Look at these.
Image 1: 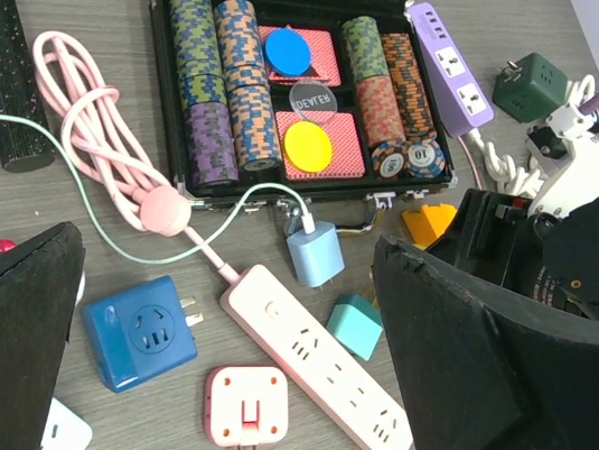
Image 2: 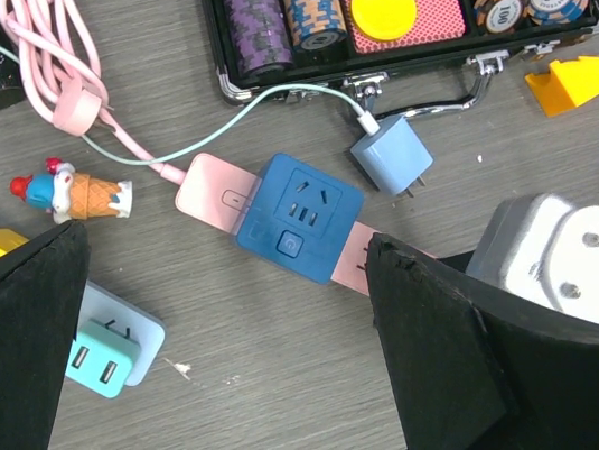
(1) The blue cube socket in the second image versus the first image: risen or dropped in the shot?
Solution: Risen.
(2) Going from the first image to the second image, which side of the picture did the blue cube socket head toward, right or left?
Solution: Right.
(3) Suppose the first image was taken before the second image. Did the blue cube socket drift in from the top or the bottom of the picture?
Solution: The bottom.
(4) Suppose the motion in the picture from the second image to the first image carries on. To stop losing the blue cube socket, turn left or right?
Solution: Left.
